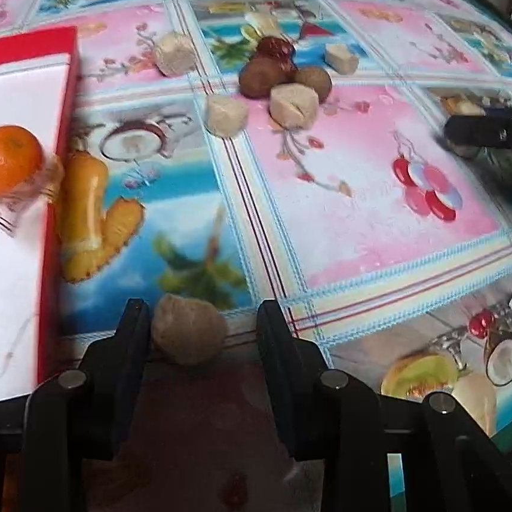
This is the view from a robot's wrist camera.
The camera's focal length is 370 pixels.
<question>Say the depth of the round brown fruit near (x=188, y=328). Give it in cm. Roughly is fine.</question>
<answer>11 centimetres</answer>
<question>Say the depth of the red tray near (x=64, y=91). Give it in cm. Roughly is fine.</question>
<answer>17 centimetres</answer>
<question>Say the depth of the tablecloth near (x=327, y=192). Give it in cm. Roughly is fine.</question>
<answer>17 centimetres</answer>
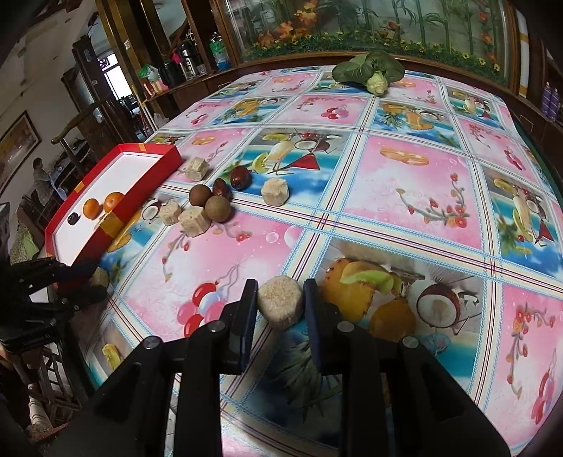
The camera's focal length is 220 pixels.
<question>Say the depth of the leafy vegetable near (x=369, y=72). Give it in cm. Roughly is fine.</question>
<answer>28 centimetres</answer>
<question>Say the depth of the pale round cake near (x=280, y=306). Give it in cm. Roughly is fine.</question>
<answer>10 centimetres</answer>
